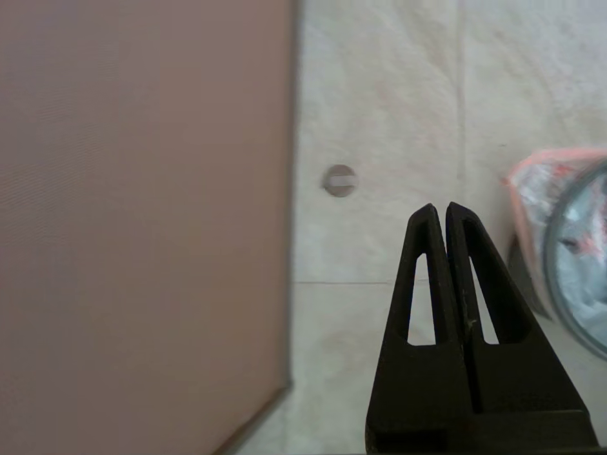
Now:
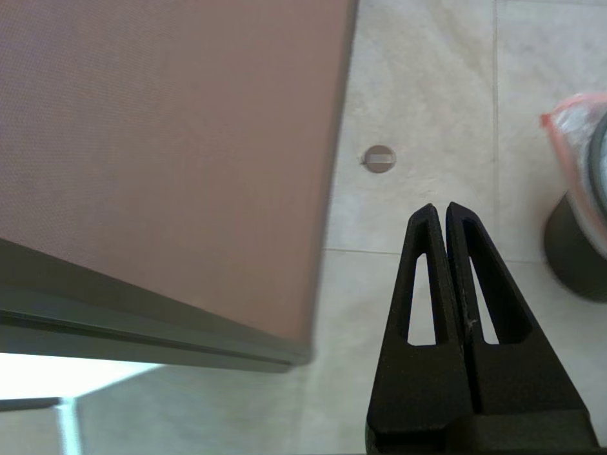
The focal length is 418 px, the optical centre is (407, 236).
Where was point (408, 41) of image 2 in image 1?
[364, 31]
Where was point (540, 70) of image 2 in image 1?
[510, 61]
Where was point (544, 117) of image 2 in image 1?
[504, 176]
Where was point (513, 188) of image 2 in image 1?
[479, 207]
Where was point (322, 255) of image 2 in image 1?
[292, 289]
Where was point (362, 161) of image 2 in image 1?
[323, 184]
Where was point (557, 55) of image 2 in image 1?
[529, 41]
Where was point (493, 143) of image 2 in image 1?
[459, 156]
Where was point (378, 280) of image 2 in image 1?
[349, 311]
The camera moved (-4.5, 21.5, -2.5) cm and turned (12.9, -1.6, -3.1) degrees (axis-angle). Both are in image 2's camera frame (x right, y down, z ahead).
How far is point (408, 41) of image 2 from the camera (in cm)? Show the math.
In image 1: (364, 31)
Lens distortion: small
Without the rotation = (364, 31) rotated by (-12.9, 1.6, 3.1) degrees = (387, 137)
Shift in y = 137 − 41 = 96 px
Pixels from centre = 137 − 236 = -99 px
Depth = (focal length × move down − pixels from centre × move ahead) ÷ shift = (418 × 21.5 − (-99) × (-2.5)) ÷ 96 = (8987 − 247.5) ÷ 96 = 8739.5 ÷ 96 = 91.0 cm
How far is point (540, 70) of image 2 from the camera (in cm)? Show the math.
In image 1: (510, 61)
Lens distortion: small
Without the rotation = (510, 61) rotated by (-12.9, 1.6, 3.1) degrees = (522, 168)
Shift in y = 168 − 70 = 98 px
Pixels from centre = 168 − 236 = -68 px
Depth = (focal length × move down − pixels from centre × move ahead) ÷ shift = (418 × 21.5 − (-68) × (-2.5)) ÷ 98 = (8987 − 170) ÷ 98 = 8817 ÷ 98 = 90.0 cm
